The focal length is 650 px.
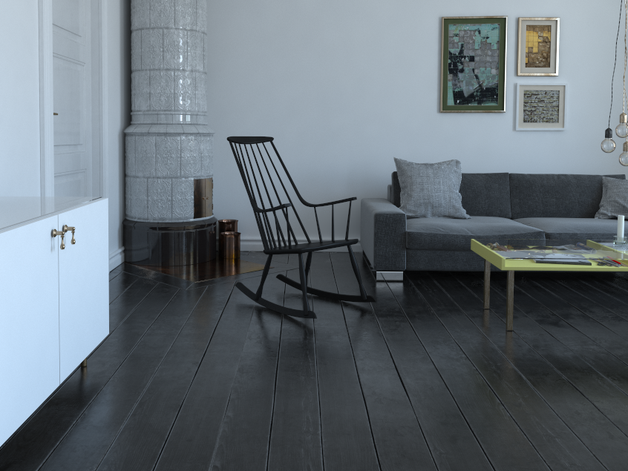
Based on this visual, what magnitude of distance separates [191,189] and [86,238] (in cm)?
247

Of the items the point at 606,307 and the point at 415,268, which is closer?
the point at 606,307

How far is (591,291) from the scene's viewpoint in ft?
14.5

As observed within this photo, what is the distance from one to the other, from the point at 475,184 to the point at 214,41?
8.17ft

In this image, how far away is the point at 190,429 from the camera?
2.32m

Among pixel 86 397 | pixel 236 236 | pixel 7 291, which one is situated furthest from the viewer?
pixel 236 236

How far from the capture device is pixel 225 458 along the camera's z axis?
2132mm

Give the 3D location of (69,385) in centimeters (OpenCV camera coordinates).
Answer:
(-99, 60, 268)

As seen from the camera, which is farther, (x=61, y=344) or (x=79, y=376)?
(x=79, y=376)

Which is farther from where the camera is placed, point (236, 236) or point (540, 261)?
point (236, 236)

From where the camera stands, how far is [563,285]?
456 centimetres

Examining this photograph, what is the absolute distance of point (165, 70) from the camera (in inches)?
192

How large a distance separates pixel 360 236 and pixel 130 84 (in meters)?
2.30

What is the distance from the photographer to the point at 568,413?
2.51 meters

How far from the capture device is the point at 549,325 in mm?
3615

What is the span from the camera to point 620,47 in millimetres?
5525

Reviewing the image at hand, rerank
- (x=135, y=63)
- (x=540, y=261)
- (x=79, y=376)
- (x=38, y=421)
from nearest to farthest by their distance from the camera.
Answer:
(x=38, y=421) → (x=79, y=376) → (x=540, y=261) → (x=135, y=63)

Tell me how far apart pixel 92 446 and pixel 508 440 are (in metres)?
1.37

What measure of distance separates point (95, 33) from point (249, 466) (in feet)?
11.1

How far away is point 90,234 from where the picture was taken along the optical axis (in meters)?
2.64

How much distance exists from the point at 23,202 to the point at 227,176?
246 cm

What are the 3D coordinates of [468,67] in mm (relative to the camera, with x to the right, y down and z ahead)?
(1326, -1435, 5519)

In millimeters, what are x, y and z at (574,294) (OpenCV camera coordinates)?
(1675, 374, 4312)
